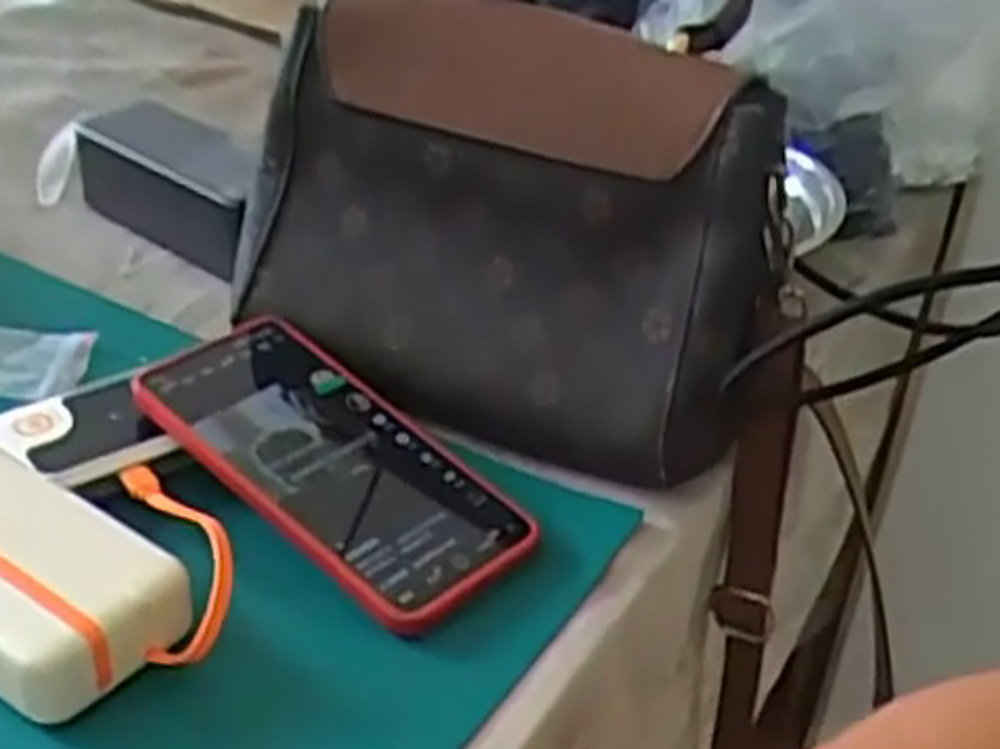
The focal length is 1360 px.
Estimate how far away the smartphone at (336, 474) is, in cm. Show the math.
Edges: (199, 345), (480, 590)
Physical size parallel to the image plane ≈ 14.4 cm
Apparent size = √((480 − 199)² + (590 − 345)²) = 373 px
Distance from the camera = focal length × physical size ÷ apparent size = 1360 × 14.4 ÷ 373 = 52.5 cm
